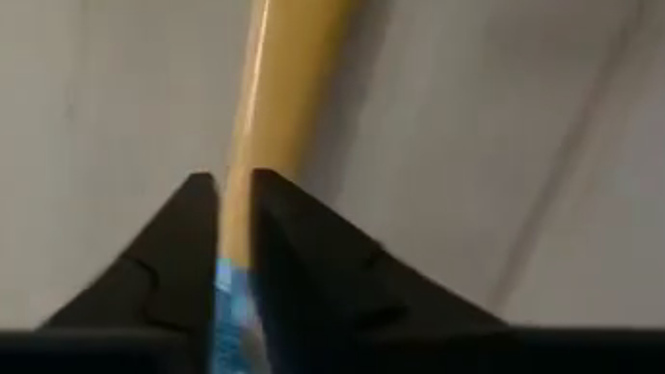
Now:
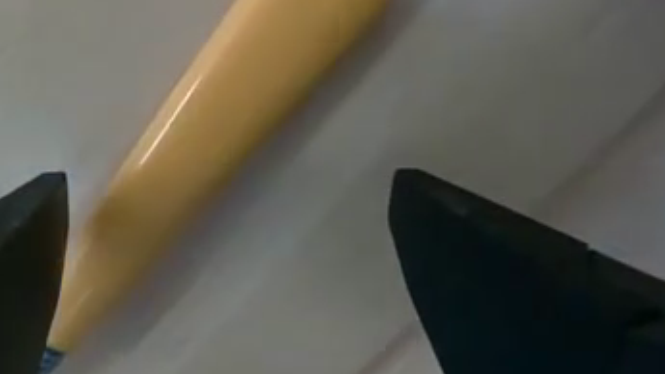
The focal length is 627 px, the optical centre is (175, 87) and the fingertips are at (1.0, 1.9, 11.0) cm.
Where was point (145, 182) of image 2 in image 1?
[261, 121]
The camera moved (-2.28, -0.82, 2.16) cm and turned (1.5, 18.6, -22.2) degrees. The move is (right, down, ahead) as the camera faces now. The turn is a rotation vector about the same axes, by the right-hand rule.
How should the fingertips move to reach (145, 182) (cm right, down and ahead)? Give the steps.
In image 1: (261, 121)
Lens distortion: small
Without the rotation = (261, 121) rotated by (-1.5, -18.6, 22.2) degrees = (38, 128)
Parallax in x = 38 - 145 = -107 px
Pixels from centre = 38 - 175 = -137 px
Depth = (focal length × move right - pixels from centre × move ahead) / parallax = (627 × (-2.28) - (-137) × 2.16) / (-107) = (-1429.56 - (-295.92)) / (-107) = -1133.64 / (-107) = 10.6 cm
Right of the camera = (x - centre x) × depth / focal length = (145 - 175) × 10.6 / 627 = -0.5 cm
Down from the camera = (y - centre y) × depth / focal length = (182 - 87) × 10.6 / 627 = 1.6 cm
Offset = (right, down, depth) - fingertips = (-0.5, 1.6, 10.6) - (1.0, 1.9, 11.0) = (-1.5, -0.3, -0.4) cm
Between the fingers? yes
